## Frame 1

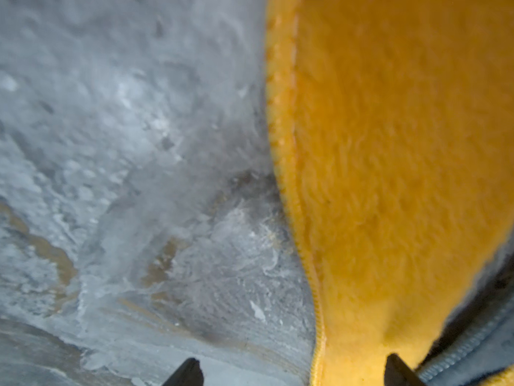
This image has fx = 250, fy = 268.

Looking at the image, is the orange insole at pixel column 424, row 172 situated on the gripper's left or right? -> right
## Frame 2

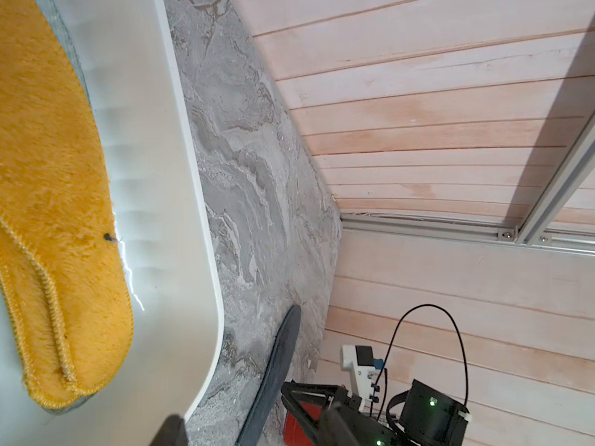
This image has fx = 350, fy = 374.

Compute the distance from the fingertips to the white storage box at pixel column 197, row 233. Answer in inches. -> approx. 6 inches
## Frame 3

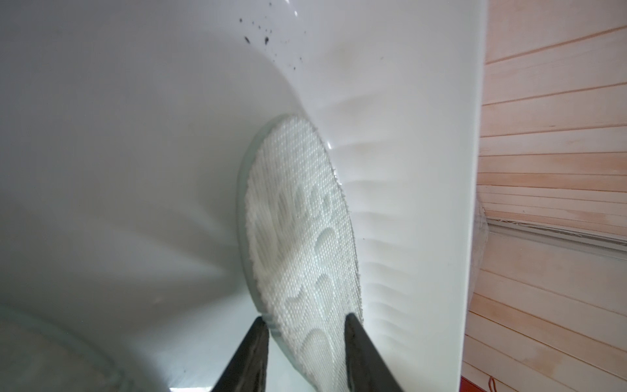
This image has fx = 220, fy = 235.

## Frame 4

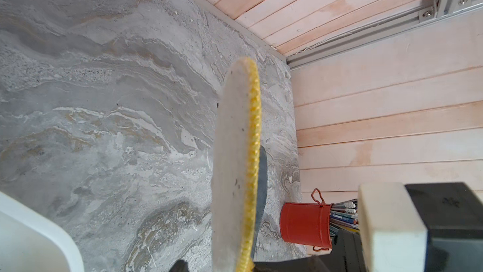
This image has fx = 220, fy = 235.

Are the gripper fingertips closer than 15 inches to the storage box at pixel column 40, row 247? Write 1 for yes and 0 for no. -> 1
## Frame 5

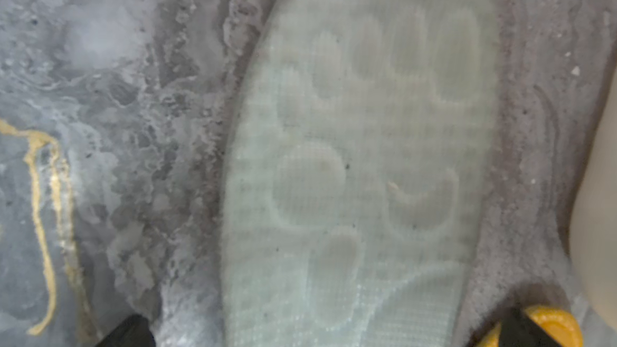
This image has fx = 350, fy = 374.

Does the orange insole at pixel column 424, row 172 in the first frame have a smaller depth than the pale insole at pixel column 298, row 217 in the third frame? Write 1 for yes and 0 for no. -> 1
